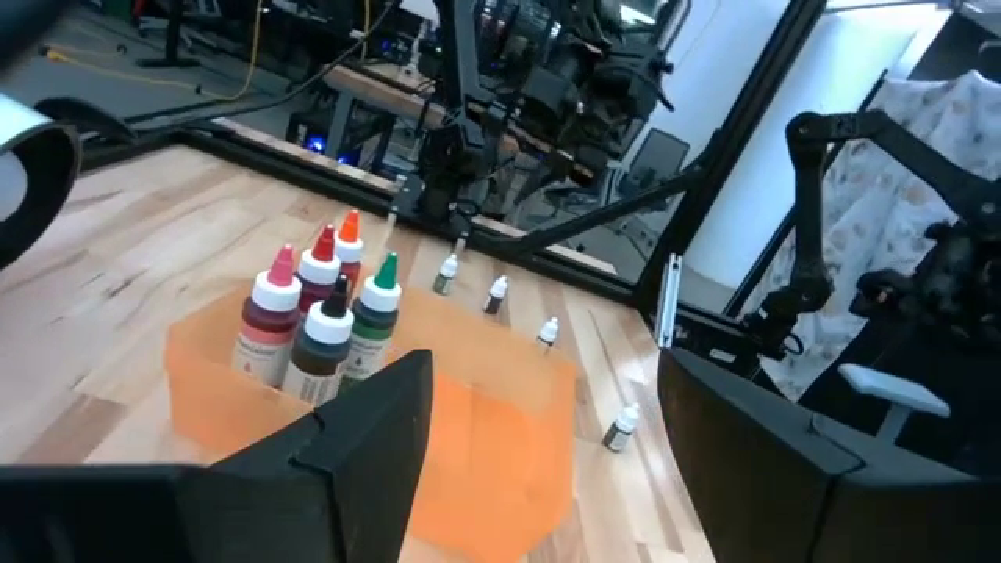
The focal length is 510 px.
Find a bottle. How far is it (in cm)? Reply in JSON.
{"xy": [272, 315], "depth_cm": 32.5}
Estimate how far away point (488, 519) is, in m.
0.308
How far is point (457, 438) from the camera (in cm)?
42.3
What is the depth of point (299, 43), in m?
4.314
